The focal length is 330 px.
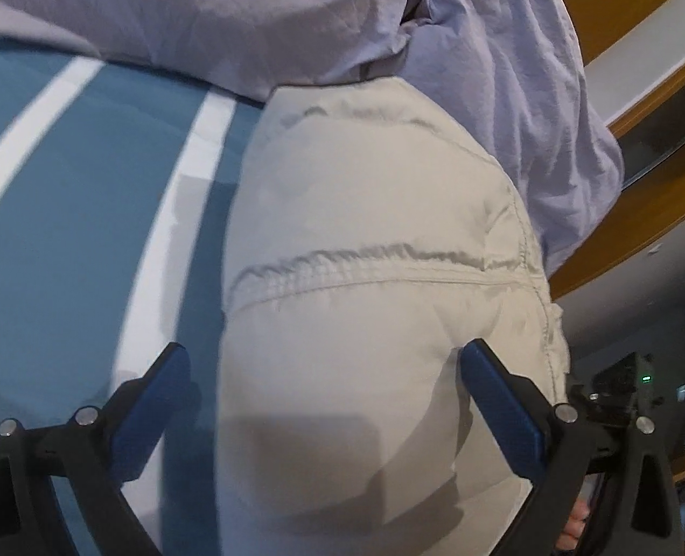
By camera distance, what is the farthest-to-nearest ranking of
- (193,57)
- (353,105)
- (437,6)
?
1. (437,6)
2. (193,57)
3. (353,105)

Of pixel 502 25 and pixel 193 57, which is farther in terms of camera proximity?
pixel 502 25

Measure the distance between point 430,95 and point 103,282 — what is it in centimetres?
33.1

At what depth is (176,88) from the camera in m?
0.226

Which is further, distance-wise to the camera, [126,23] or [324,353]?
[126,23]

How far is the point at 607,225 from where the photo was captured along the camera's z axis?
3.863 feet

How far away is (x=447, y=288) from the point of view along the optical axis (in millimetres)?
124

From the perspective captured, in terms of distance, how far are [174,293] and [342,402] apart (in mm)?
120

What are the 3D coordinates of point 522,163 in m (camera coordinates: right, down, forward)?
(0.232, -0.141, 0.359)

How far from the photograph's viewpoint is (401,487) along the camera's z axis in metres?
0.097

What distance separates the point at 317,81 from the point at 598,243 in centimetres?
153.8

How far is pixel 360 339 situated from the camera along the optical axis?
111 millimetres

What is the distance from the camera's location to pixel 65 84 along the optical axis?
153 mm

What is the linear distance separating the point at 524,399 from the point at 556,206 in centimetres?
49.8

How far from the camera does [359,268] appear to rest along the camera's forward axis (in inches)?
4.62

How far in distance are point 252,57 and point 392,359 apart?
0.266 meters

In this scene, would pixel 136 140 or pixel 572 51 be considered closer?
pixel 136 140

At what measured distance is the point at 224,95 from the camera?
0.260m

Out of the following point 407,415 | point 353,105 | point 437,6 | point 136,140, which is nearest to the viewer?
point 407,415

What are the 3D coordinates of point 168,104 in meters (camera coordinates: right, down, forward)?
(-0.141, -0.140, 0.214)

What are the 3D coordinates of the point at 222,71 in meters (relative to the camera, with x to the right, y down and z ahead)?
(-0.104, -0.179, 0.233)

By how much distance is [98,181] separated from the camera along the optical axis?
0.157 m

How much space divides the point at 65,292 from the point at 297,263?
0.415 ft
